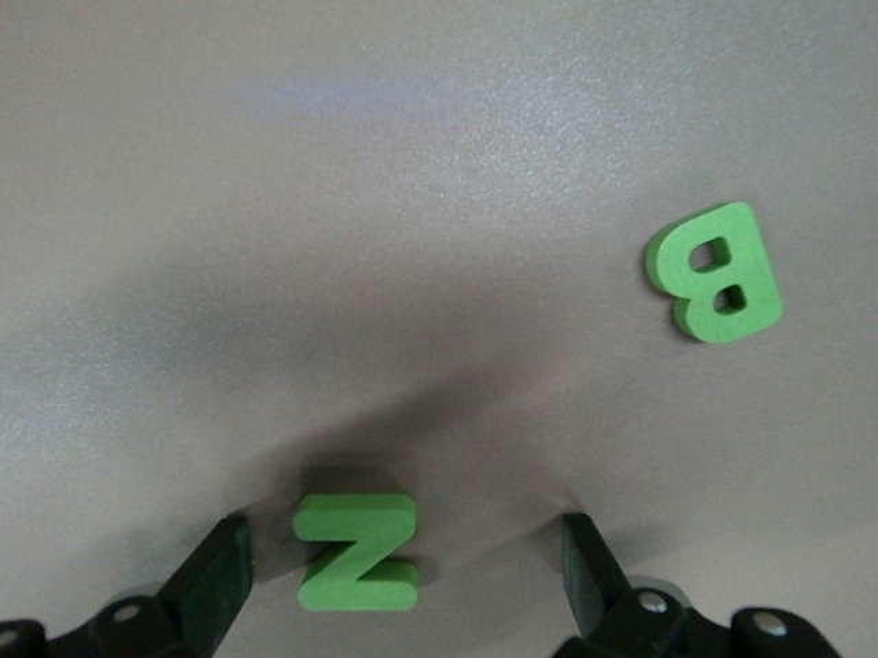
Prompt: Set the gripper width for the small green letter at [727, 302]: how wide is it? [m] Tell me briefly.
Response: In reality, the small green letter at [727, 302] is 0.024 m wide.

Prompt: Camera distance of the small green letter at [727, 302]? [m] Tell me briefly.
Response: The small green letter at [727, 302] sits 0.130 m from the camera.

